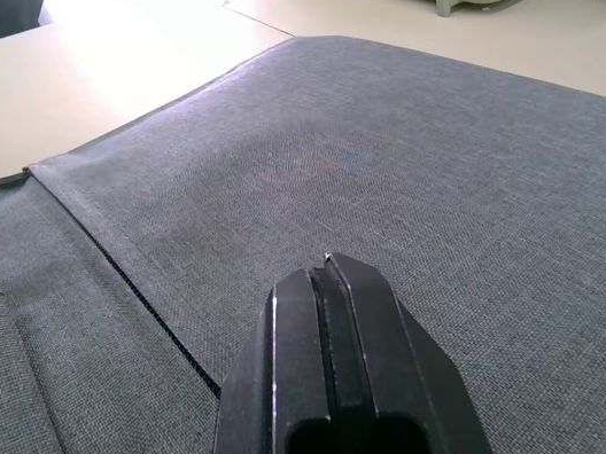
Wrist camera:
The point at (88, 386) is how far from the camera, in mm? Leave out the unit.
97
Need depth of the point at (500, 401) from the camera. (in mm) Leave out the unit.
85
How much more remote from the camera is the point at (155, 172) than the point at (590, 425), in mm? Leave out the unit.
85
I want to know how far the point at (201, 158) is from the camera. (in mm) Leave out the unit.
166
Is the camera more than 70 millimeters away from the point at (334, 131)? Return a boolean.
True
What is the direct line distance between the point at (500, 401) and the point at (590, 425), in mm? Leave out the unit.
15
Tell me the distance between the camera and the point at (552, 350). (in mm) Leave out the unit.
92
Quick check: how far is the point at (334, 131) from the point at (155, 172), in mm? Leave out the unit.
68
